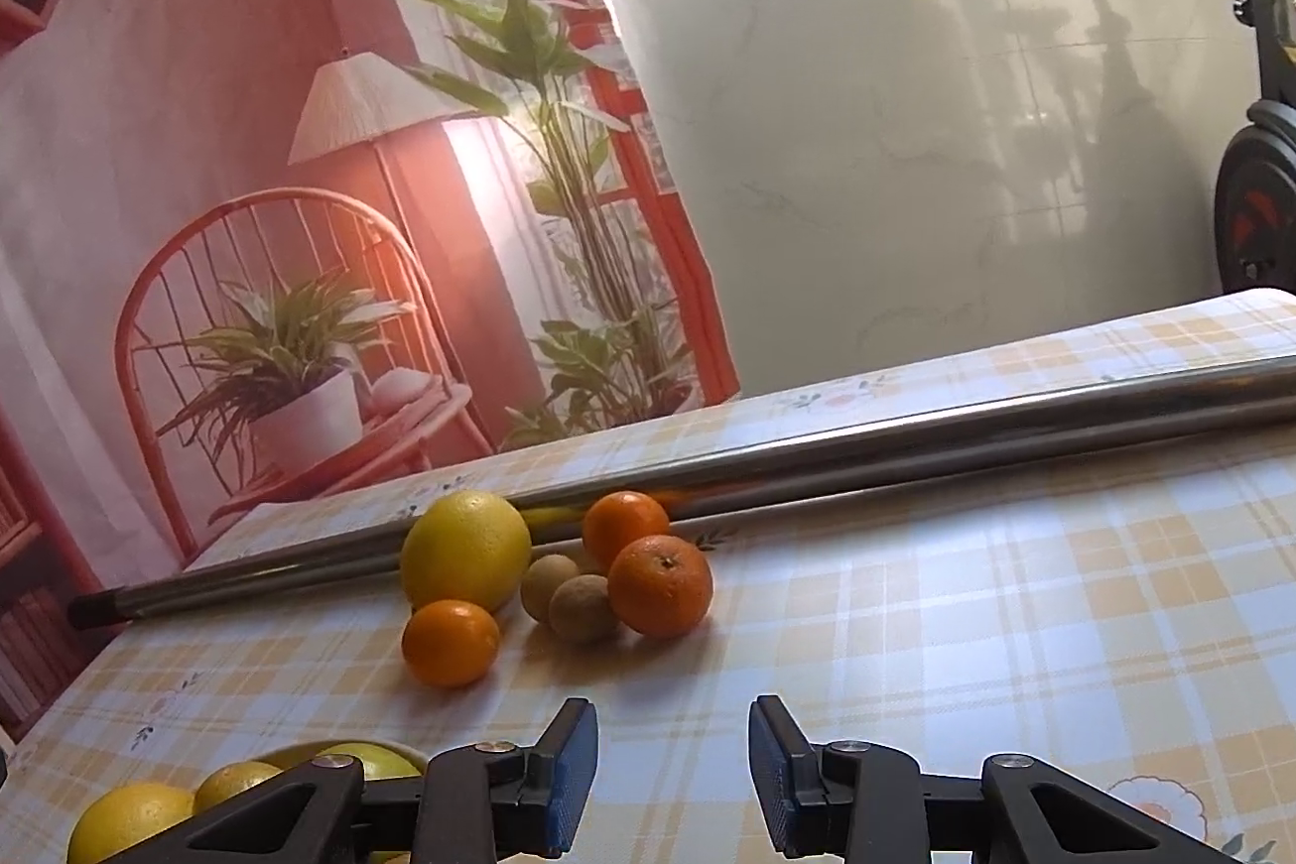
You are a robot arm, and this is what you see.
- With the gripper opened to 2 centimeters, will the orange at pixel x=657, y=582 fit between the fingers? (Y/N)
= N
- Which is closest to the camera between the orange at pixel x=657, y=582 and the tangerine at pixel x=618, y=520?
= orange
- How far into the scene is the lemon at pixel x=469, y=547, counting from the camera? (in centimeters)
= 30.6
